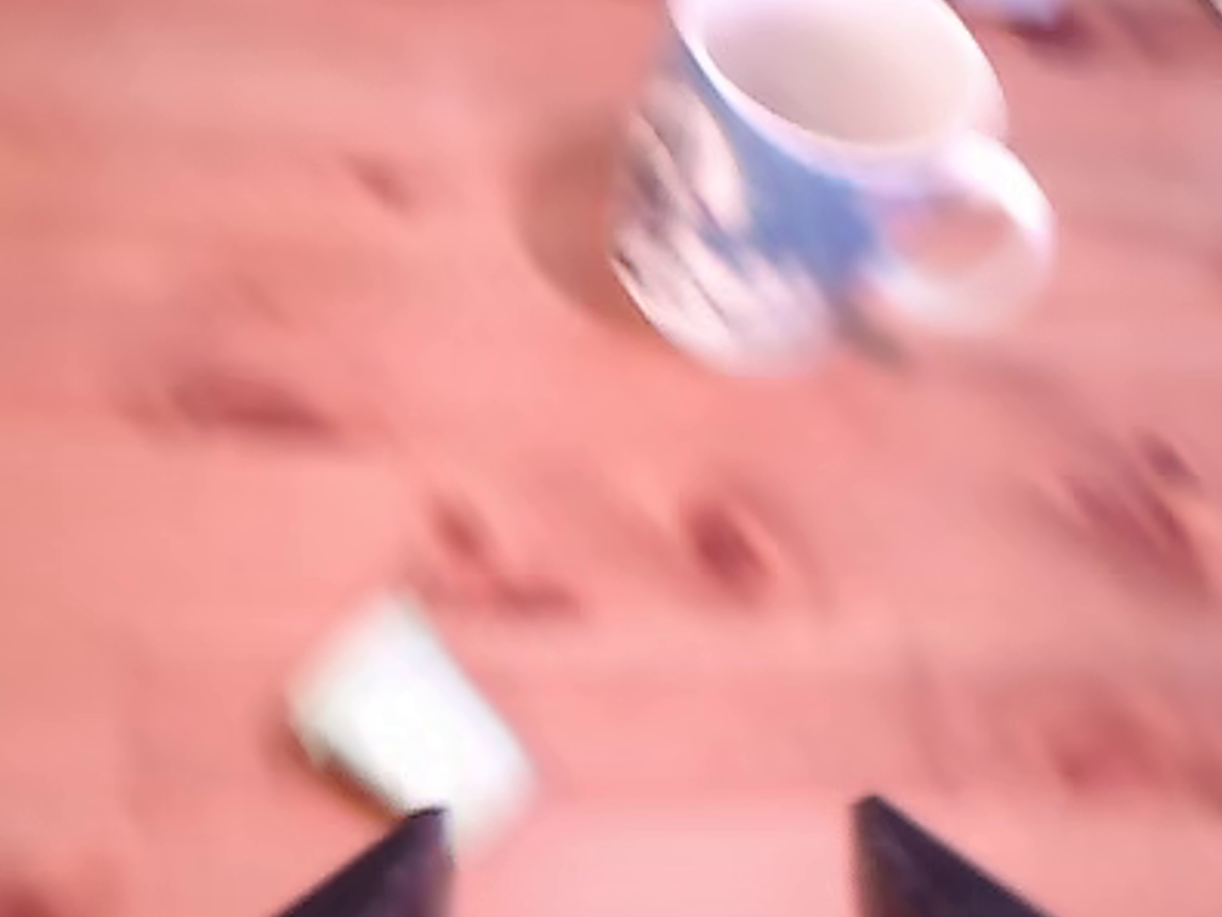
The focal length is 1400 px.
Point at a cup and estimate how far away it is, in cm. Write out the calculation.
Position in the image: (822, 106)
Opposite edges: (631, 120), (1039, 188)
Size in the image = √((1039 − 631)² + (188 − 120)²) = 414 px
Real size ≈ 10.4 cm
Depth = focal length × real size / size in the image = 1400 × 10.4 / 414 = 35.2 cm
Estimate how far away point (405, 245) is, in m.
0.38
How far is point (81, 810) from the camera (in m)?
0.28
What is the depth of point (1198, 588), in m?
0.39
